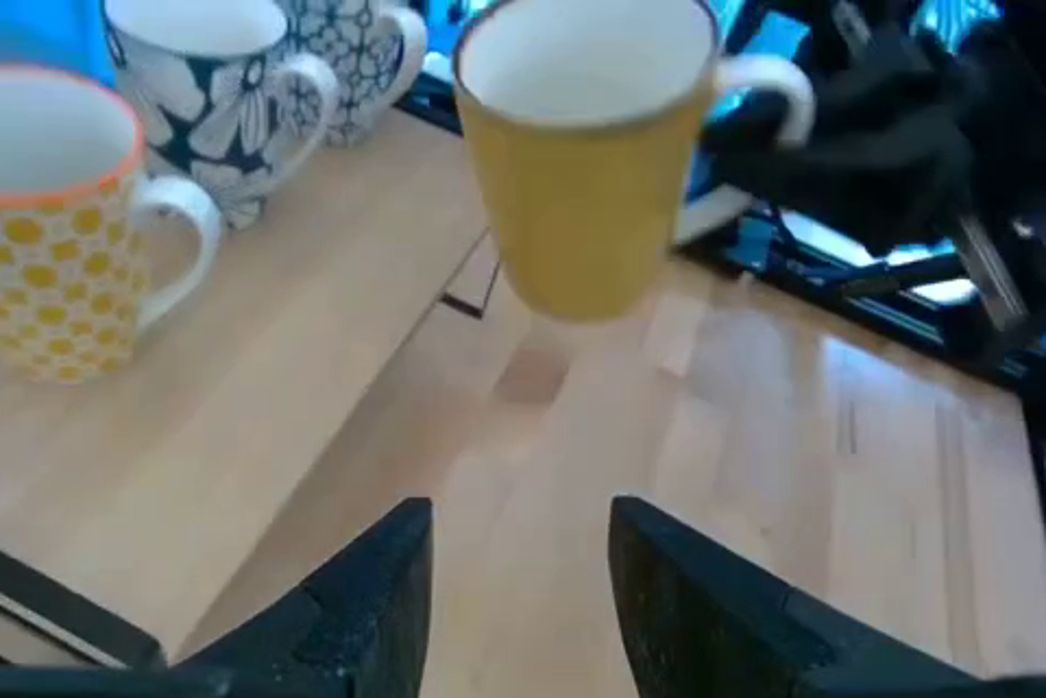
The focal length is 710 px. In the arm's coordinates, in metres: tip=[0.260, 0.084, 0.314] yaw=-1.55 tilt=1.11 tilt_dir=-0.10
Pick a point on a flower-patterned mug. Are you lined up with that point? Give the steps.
Flower-patterned mug: at (212, 68)
Going straight down, the gripper lands: below the picture
Error right in the picture ≈ -0.106 m
Error up in the picture ≈ 0.259 m
Picture right, in the arm's axes = (cos(yaw), sin(yaw)) = (cos(-1.55), sin(-1.55)) = (0.021, -1.000)
Picture up, in the arm's axes = (-sin(yaw), cos(yaw)) = (1.000, 0.021)
Move = error right · picture right + error up · picture up = -0.106 · (0.021, -1.000) + 0.259 · (1.000, 0.021) = (0.257, 0.111) m
New position = tip + move = (0.260, 0.084) + (0.257, 0.111) = (0.517, 0.195) m
Length of the move = √(0.257² + 0.111²) = 0.280 m
Lined up (within 0.02 m)? 0.280 ≥ 0.02, so no
